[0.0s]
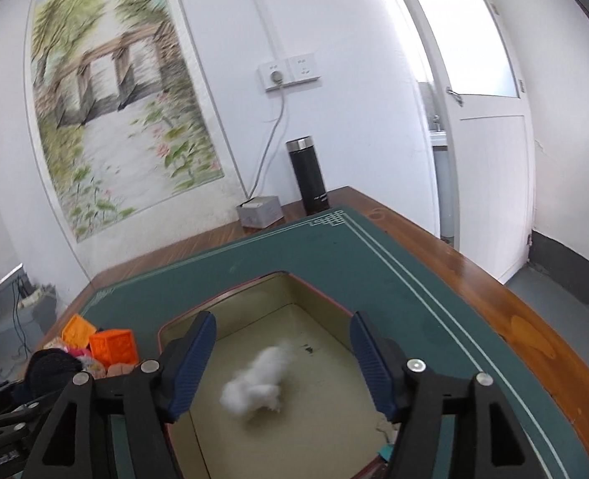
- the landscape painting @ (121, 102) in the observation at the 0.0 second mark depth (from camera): 59.5 centimeters
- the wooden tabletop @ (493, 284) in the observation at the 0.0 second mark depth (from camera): 25.2 centimeters
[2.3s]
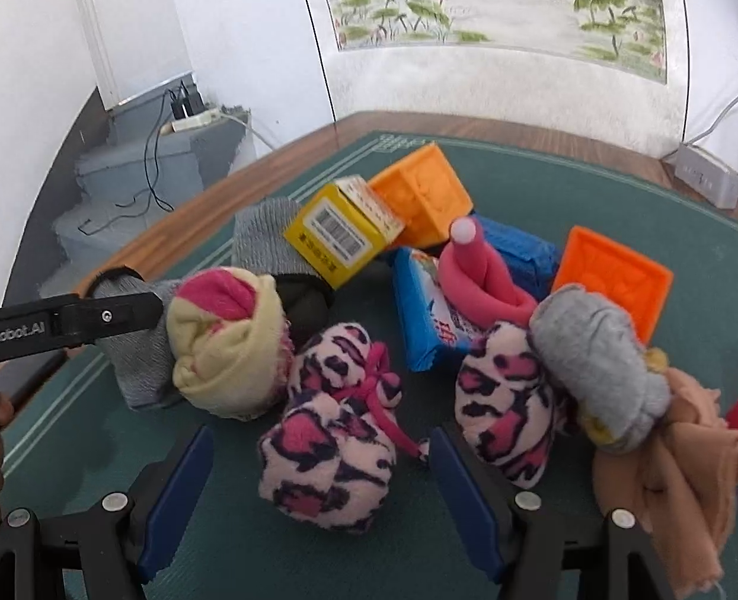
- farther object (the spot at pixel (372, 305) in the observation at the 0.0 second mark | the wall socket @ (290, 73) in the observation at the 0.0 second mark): the wall socket @ (290, 73) in the observation at the 0.0 second mark
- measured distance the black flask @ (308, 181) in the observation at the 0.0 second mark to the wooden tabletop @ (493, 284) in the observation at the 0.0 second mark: 48.7 centimeters
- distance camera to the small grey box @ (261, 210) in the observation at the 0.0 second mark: 64.1 centimeters
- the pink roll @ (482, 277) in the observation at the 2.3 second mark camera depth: 17.4 centimeters
